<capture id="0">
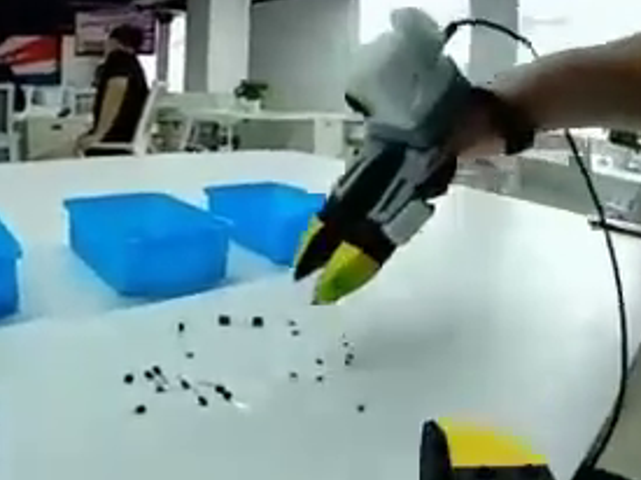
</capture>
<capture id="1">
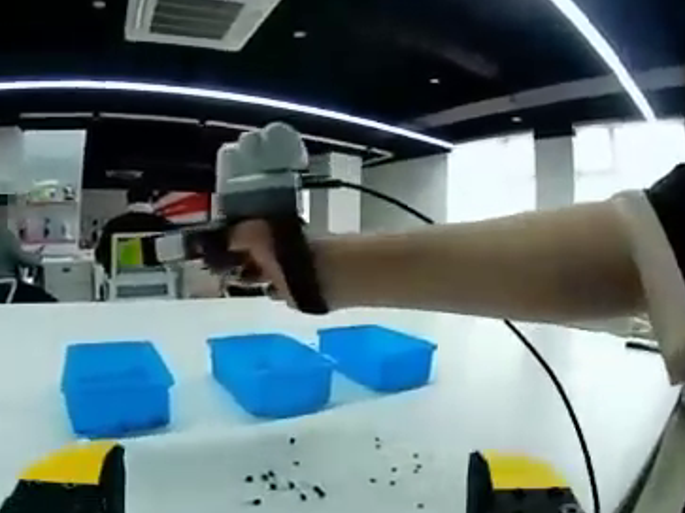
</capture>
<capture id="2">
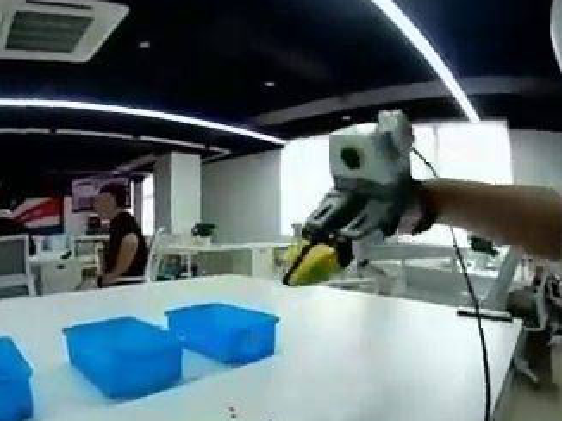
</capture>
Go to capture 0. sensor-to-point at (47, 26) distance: 4.14m
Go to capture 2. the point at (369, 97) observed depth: 4.16m
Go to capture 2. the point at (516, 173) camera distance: 4.02m
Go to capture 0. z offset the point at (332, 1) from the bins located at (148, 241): 4.58m
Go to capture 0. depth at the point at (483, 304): 0.46m
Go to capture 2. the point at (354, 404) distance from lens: 0.36m
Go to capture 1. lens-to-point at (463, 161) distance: 5.21m
